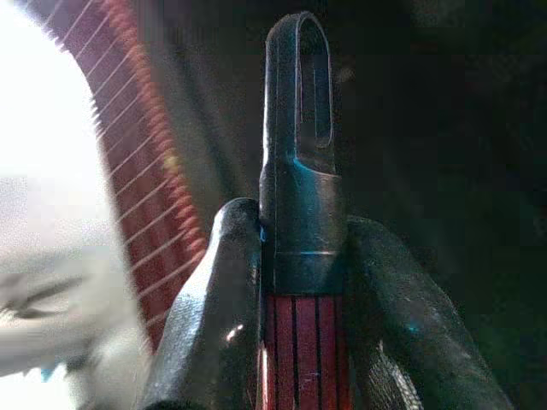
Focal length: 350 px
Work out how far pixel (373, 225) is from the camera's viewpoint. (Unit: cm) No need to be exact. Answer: 8 centimeters
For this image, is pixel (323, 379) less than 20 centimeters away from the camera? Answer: yes
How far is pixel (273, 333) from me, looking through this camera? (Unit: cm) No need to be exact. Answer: 8 centimeters
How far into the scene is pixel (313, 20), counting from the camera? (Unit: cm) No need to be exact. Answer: 9 centimeters
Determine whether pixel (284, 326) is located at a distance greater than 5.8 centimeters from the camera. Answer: yes
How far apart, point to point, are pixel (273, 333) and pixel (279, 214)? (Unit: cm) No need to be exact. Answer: 3 centimeters
